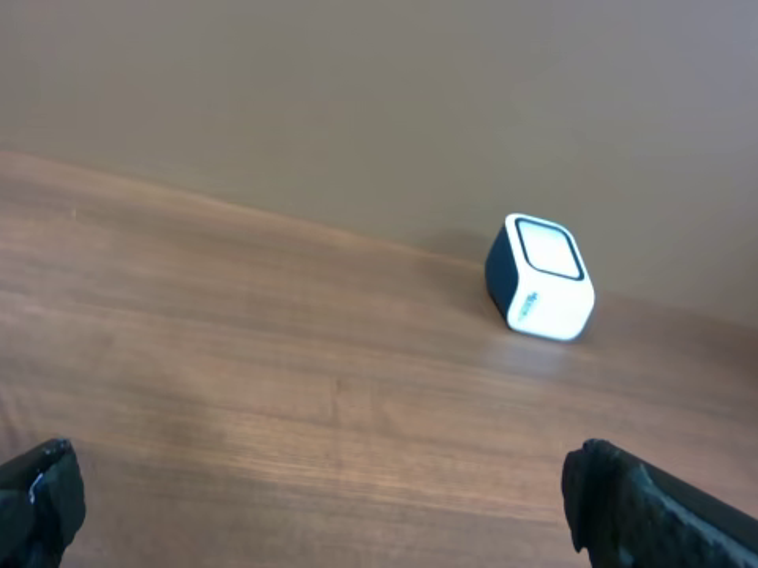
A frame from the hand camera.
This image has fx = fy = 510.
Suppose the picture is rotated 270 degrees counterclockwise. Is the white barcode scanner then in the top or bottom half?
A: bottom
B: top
A
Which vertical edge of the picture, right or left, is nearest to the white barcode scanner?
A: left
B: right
B
